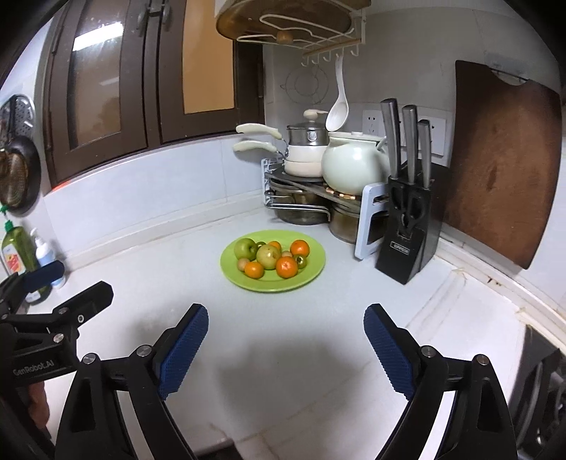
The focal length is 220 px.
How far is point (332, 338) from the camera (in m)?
0.30
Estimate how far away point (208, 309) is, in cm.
35.2
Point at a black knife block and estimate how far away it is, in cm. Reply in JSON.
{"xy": [403, 254], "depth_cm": 37.3}
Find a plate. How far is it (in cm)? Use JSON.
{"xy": [270, 283], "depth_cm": 39.4}
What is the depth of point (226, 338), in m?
0.30
